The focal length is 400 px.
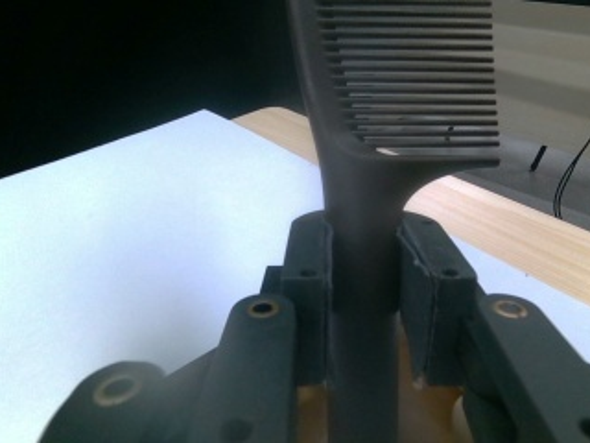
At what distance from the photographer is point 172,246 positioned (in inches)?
11.36

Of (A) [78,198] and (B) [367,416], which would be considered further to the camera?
(A) [78,198]

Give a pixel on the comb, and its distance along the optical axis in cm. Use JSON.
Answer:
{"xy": [397, 91], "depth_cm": 7.8}

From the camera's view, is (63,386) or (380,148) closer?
(380,148)

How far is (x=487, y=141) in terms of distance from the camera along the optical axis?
0.078 m

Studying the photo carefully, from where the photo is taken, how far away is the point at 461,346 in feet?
0.238

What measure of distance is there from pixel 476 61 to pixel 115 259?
0.873 ft

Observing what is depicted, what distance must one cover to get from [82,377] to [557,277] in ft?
0.956

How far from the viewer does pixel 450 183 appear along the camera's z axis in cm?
36.0

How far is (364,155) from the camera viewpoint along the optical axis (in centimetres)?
7.7

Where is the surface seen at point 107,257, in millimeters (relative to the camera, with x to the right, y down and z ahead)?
(-128, 25, 285)

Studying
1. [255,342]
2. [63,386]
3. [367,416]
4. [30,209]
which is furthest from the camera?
[30,209]

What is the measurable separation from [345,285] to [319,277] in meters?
0.018

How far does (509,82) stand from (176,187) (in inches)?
48.83

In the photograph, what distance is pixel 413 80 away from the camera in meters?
0.078

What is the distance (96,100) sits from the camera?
2.928 feet

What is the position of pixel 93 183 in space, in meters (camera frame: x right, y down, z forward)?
(-0.179, -0.034, 0.371)

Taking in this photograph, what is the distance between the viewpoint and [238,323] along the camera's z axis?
6.7cm
